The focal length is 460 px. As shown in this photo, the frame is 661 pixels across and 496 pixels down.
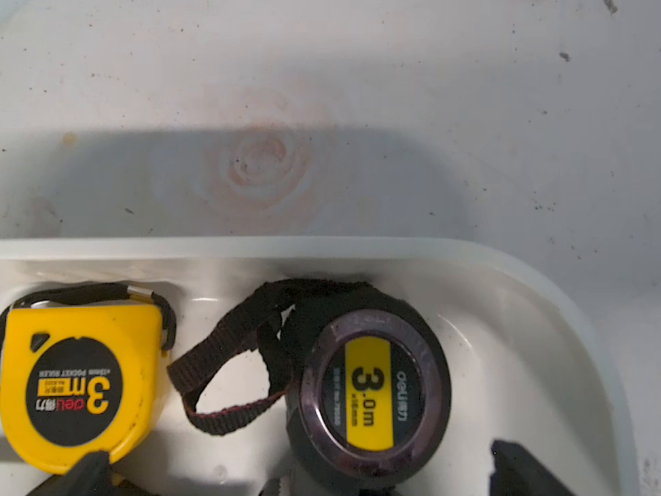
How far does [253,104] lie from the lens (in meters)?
0.20

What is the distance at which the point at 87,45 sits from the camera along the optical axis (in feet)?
0.65

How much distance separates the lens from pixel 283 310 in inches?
6.65

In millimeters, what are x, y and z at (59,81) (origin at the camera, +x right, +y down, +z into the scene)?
(-126, -72, 195)

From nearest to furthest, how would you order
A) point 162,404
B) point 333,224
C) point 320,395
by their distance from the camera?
point 320,395 → point 162,404 → point 333,224

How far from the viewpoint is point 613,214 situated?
0.692 feet

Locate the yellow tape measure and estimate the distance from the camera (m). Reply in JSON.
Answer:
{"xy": [84, 382], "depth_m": 0.161}

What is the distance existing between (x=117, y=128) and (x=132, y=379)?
103 mm

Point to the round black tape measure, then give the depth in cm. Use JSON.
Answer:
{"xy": [369, 402], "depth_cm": 15.9}

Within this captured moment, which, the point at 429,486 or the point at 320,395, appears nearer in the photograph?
the point at 320,395

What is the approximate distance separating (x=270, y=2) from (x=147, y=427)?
6.97 inches

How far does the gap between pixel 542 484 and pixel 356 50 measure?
174mm

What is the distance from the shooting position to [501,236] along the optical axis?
0.21 meters

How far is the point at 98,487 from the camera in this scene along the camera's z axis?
90mm

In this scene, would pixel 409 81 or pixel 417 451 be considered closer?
pixel 417 451

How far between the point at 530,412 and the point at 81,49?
0.24 meters

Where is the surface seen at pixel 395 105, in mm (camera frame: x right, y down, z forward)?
(29, -61, 206)

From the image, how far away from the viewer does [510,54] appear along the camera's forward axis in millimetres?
212

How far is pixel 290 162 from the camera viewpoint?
0.659 ft
